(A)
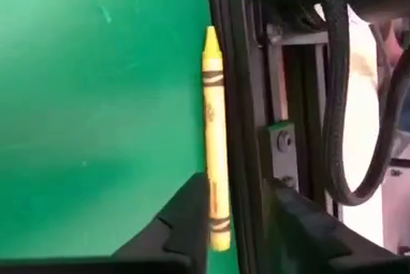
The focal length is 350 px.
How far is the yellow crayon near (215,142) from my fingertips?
5 cm
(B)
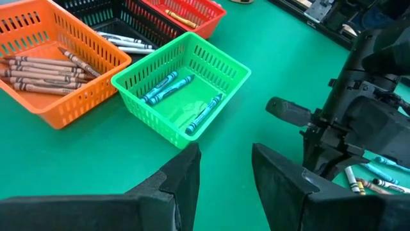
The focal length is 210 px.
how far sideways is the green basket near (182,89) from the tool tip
left: 5 cm
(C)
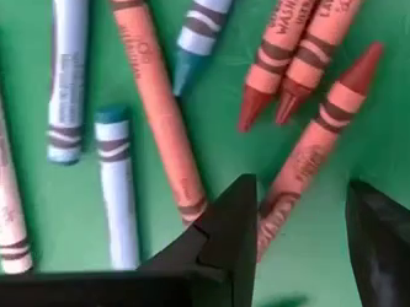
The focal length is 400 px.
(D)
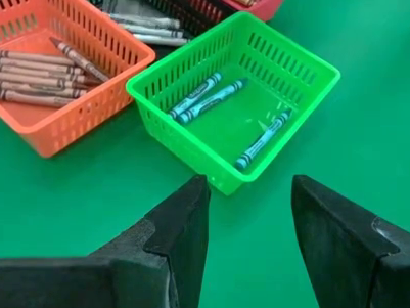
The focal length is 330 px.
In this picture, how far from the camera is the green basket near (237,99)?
32 cm
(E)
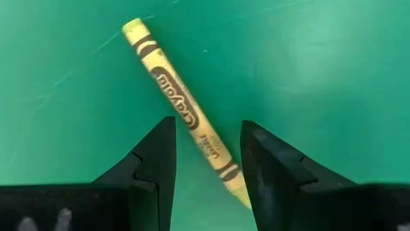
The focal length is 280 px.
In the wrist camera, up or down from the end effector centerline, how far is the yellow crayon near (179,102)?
up: 1 cm
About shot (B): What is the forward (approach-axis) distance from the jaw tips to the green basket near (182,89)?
21 cm
